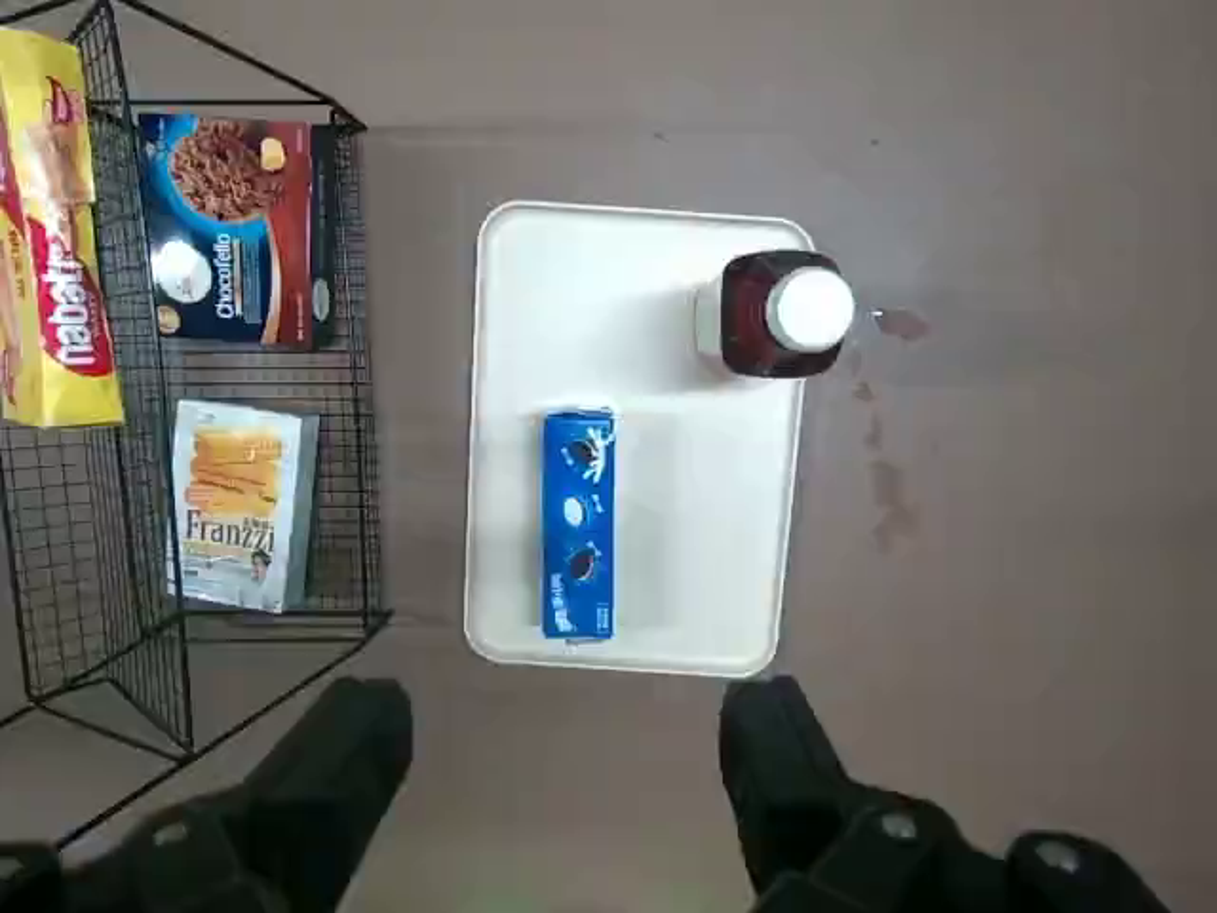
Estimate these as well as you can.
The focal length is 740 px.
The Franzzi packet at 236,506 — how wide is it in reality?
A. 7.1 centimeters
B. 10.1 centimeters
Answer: B.
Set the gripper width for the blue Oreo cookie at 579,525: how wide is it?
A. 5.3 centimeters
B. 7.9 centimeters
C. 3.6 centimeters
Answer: A.
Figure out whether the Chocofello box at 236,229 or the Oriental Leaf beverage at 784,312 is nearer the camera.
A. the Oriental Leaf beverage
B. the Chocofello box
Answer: A.
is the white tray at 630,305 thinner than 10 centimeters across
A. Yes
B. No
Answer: B.
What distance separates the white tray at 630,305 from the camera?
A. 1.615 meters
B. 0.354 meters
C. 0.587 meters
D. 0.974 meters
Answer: C.
